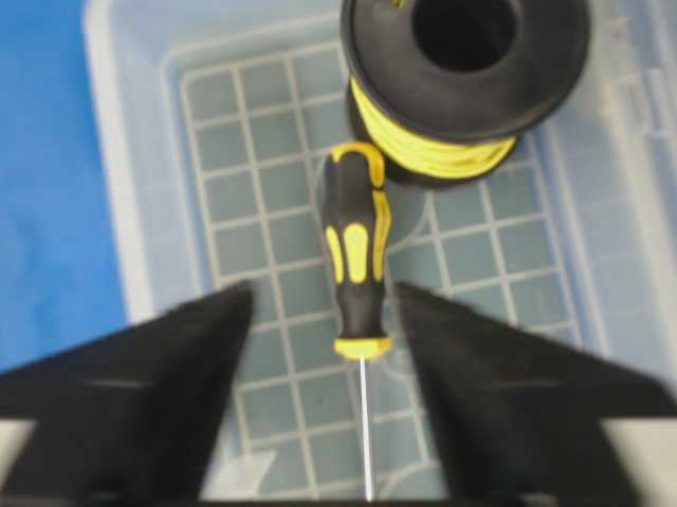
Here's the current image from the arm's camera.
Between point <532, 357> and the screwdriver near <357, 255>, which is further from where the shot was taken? screwdriver near <357, 255>
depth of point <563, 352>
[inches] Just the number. 4.0
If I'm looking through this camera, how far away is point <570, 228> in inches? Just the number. 11.9
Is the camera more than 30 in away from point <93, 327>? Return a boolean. False
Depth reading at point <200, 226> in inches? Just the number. 12.7
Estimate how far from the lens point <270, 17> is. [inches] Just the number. 12.5
